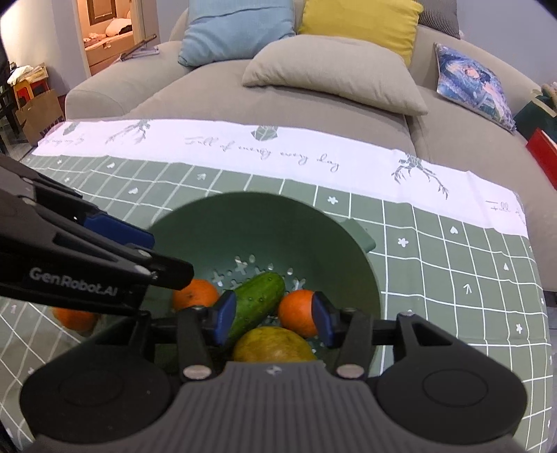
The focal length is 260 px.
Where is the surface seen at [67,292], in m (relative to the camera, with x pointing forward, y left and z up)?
(0.063, 0.067, -0.019)

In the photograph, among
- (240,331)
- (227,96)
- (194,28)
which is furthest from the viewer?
(194,28)

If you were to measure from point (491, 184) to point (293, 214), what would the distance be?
46.3 centimetres

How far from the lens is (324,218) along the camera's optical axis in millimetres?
212

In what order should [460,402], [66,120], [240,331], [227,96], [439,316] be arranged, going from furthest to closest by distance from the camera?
[66,120] → [227,96] → [439,316] → [240,331] → [460,402]

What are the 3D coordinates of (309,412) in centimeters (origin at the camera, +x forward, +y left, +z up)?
(4.3, -0.7, -3.5)

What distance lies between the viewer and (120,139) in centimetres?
44.8

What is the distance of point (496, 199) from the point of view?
1.183 ft

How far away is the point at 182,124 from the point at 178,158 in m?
0.126

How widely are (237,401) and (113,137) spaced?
0.587 meters

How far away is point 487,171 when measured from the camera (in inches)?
16.48

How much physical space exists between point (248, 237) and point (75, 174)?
15.51 inches

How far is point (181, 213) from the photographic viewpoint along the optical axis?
213mm

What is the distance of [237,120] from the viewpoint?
0.478 metres

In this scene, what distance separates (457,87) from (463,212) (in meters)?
0.584

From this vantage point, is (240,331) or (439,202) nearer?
(240,331)

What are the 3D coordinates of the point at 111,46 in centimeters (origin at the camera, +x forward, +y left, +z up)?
(211.4, 205.4, 235.6)

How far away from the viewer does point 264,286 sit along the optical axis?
216mm

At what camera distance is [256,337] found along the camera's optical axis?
17.3 cm

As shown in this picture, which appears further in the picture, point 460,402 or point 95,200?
point 95,200

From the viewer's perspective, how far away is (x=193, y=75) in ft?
2.241

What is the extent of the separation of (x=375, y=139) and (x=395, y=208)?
0.196 meters

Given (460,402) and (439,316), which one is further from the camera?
(439,316)
